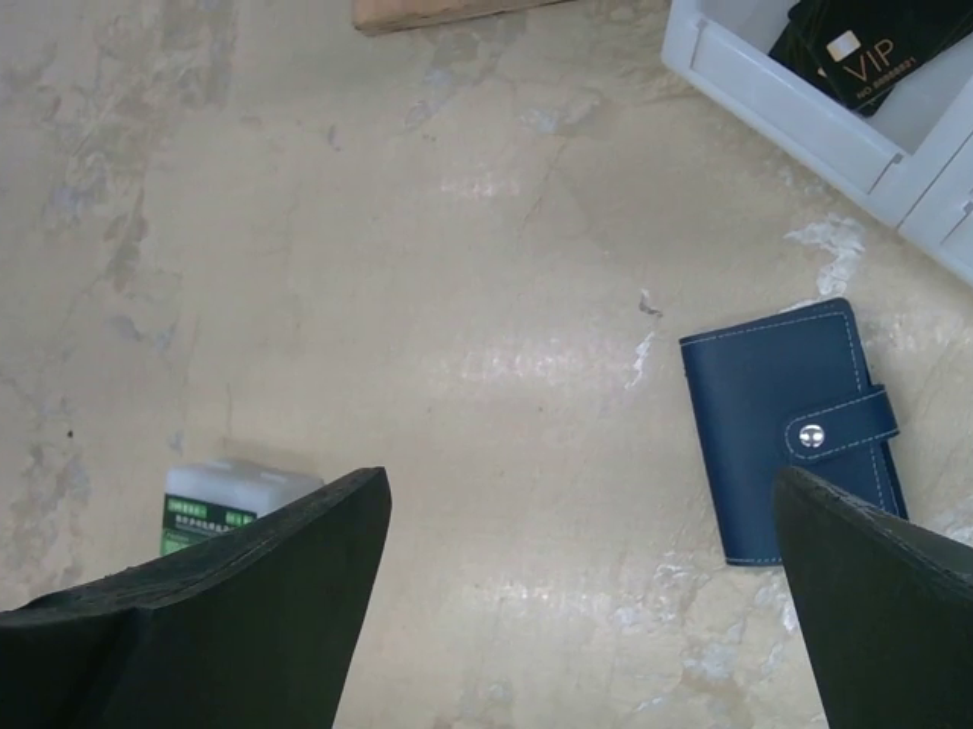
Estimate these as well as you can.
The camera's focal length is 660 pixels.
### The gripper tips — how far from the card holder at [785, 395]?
15.8 cm

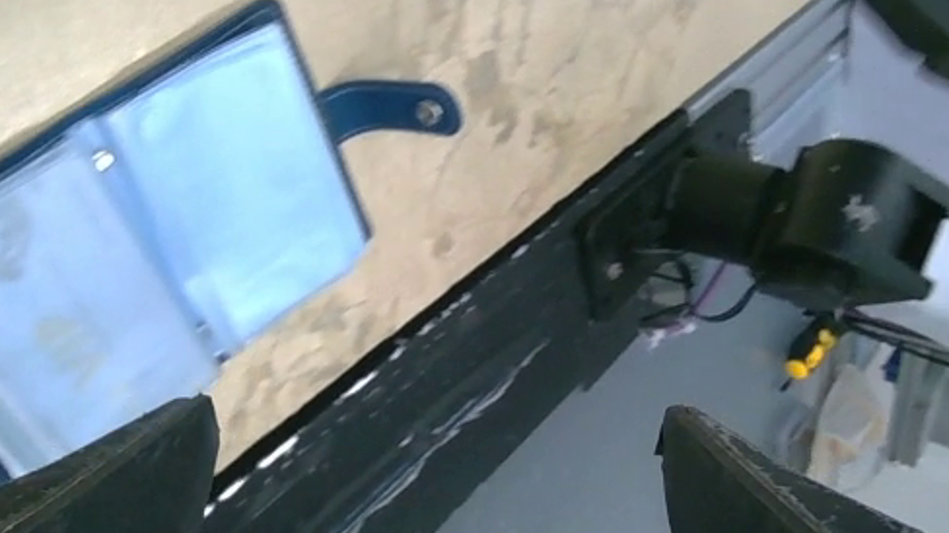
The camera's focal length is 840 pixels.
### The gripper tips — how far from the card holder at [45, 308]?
14.6 cm

